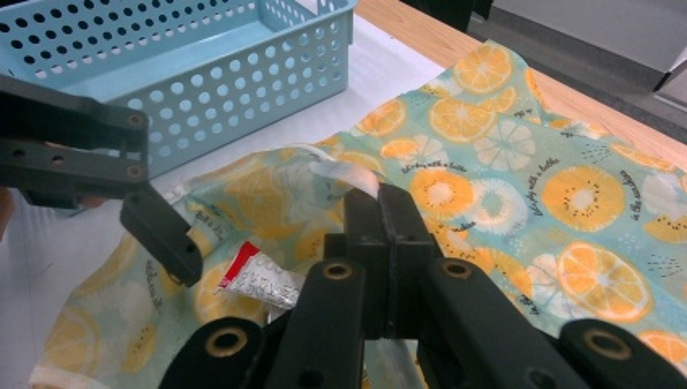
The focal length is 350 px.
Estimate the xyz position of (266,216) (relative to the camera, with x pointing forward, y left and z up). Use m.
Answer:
(0.197, 0.043, -0.012)

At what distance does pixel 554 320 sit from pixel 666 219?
95 millimetres

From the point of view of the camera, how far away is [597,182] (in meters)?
0.237

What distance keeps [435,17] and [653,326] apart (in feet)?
4.830

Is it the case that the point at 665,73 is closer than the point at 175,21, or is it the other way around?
the point at 175,21

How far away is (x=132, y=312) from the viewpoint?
0.185 meters

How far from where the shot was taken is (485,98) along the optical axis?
1.009ft

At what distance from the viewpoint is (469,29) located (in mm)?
1653

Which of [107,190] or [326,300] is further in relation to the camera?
[107,190]

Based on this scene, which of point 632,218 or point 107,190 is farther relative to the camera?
point 632,218

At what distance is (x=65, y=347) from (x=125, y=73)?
12.50 inches

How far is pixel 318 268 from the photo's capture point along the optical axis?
72 mm

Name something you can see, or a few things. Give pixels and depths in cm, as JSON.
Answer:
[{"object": "basket", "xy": [226, 98], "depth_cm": 27.5}]

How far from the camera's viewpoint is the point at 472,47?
420 millimetres

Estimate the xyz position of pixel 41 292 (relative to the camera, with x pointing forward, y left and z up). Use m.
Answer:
(0.233, 0.201, -0.066)

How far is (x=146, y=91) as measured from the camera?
23.5 cm

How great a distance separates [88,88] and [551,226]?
17.85 inches

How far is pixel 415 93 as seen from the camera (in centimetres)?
31.3
